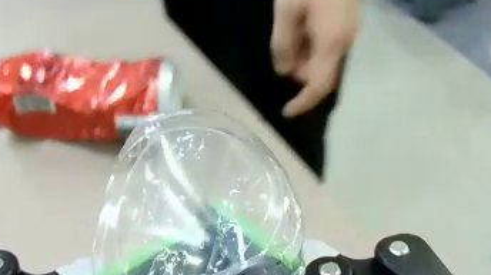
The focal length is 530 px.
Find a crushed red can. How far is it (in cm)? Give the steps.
Position in the image: (44, 94)
Edge pixels: (80, 138), (85, 58)
Apparent size = √((85 - 80)² + (138 - 58)²) = 80 px
Real size ≈ 5.3 cm
Depth = focal length × real size / apparent size = 530 × 5.3 / 80 = 35.1 cm
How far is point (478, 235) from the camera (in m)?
1.145
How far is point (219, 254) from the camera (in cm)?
10.5
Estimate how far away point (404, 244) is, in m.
0.108
